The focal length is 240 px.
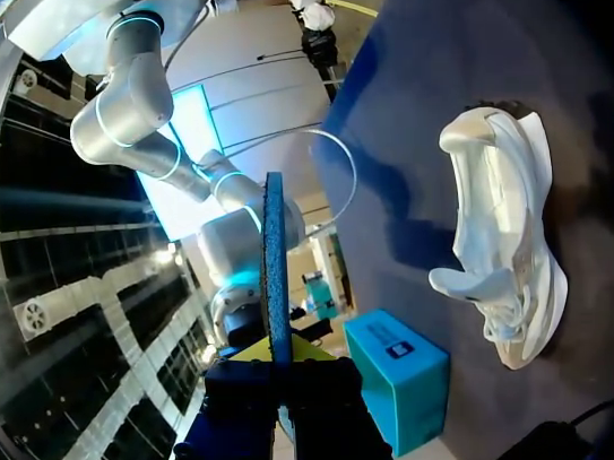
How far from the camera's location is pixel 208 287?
90.23 inches

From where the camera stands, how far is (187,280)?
612.4 cm

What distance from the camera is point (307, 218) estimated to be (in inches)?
90.72

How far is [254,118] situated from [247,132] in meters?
0.162

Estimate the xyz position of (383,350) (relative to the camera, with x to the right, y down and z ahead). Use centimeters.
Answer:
(18.9, 28.1, 49.5)

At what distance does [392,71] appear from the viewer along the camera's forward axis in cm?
32.8

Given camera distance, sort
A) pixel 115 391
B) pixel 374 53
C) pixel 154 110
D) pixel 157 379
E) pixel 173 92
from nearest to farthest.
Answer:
pixel 154 110, pixel 374 53, pixel 173 92, pixel 115 391, pixel 157 379

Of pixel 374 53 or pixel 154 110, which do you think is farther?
pixel 374 53

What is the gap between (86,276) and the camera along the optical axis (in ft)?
9.567

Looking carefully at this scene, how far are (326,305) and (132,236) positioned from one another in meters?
5.067

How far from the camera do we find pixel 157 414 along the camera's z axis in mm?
3117

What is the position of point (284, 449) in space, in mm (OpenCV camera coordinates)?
(-137, 1869, 1396)

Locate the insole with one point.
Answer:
(273, 261)

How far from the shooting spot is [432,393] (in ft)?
1.232

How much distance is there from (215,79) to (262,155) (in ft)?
3.105

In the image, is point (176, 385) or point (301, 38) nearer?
point (301, 38)

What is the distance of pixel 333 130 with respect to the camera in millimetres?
696

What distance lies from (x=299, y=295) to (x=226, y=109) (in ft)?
6.667
